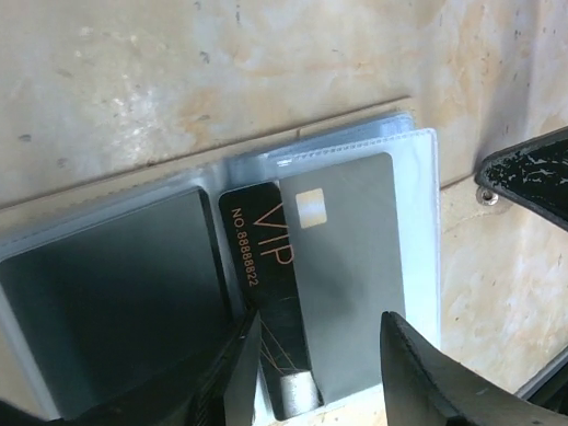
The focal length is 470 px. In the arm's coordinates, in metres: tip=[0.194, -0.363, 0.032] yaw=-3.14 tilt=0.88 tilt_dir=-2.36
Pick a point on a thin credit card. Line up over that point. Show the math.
Thin credit card: at (250, 205)
Spot straight below the gripper: (299, 315)
Error right in the image: about -0.017 m
Error up in the image: about 0.038 m
Image right, in the arm's axes = (cos(yaw), sin(yaw)) = (cos(-3.14), sin(-3.14)) = (-1.000, -0.002)
Image up, in the arm's axes = (-sin(yaw), cos(yaw)) = (0.002, -1.000)
Move = error right * image right + error up * image up = -0.017 * (-1.000, -0.002) + 0.038 * (0.002, -1.000) = (0.017, -0.038) m
Target = tip + move = (0.194, -0.363) + (0.017, -0.038) = (0.211, -0.401) m
Distance to move = sqrt(0.017^2 + (-0.038)^2) = 0.042 m
Lined up to begin with (within 0.02 m)? 0.042 >= 0.02, so no
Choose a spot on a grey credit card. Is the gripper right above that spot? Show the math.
Grey credit card: at (339, 199)
Spot straight below the gripper: (299, 315)
Error right in the image: about 0.016 m
Error up in the image: about 0.036 m
Image right, in the arm's axes = (cos(yaw), sin(yaw)) = (cos(-3.14), sin(-3.14)) = (-1.000, -0.002)
Image up, in the arm's axes = (-sin(yaw), cos(yaw)) = (0.002, -1.000)
Move = error right * image right + error up * image up = 0.016 * (-1.000, -0.002) + 0.036 * (0.002, -1.000) = (-0.016, -0.036) m
Target = tip + move = (0.194, -0.363) + (-0.016, -0.036) = (0.178, -0.399) m
Distance to move = sqrt((-0.016)^2 + (-0.036)^2) = 0.039 m
Lined up (within 0.02 m)? 0.039 >= 0.02, so no
